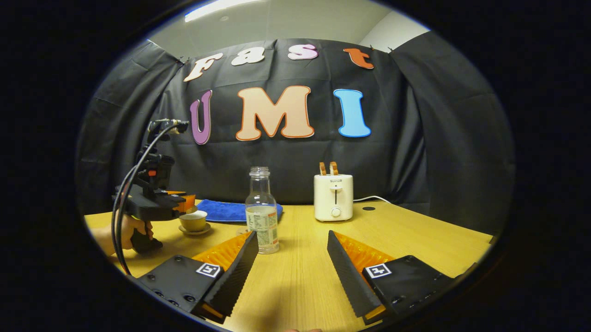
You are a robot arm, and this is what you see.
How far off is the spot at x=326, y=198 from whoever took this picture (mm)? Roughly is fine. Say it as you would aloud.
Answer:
Four hundred twenty-one millimetres
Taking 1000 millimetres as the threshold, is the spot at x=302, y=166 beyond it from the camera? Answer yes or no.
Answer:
No
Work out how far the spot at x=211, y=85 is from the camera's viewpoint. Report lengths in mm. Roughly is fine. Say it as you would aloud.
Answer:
Six hundred sixty-nine millimetres
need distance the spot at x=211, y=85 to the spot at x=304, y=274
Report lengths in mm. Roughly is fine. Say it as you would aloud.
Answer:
One thousand eighty-five millimetres
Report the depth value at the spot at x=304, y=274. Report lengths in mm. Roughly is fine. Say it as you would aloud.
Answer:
One hundred seventy-eight millimetres
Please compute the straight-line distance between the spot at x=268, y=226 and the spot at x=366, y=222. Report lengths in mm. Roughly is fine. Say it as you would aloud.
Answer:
Three hundred eight millimetres
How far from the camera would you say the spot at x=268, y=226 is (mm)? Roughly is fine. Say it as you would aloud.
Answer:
Two hundred forty-six millimetres
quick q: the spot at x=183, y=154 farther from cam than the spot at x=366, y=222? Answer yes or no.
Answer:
Yes
